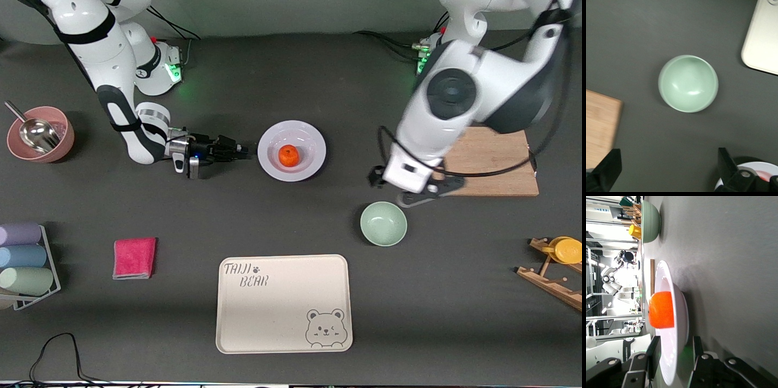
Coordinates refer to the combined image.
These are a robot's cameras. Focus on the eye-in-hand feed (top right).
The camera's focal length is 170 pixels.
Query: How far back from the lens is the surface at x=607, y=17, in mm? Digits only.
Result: 426
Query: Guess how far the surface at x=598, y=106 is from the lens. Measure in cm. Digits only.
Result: 45.7
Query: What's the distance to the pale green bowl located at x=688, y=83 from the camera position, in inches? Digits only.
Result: 17.2
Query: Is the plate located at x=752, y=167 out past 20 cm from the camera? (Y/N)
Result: Y.
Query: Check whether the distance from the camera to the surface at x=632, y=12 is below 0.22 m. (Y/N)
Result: N.
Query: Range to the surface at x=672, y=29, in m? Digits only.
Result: 0.423
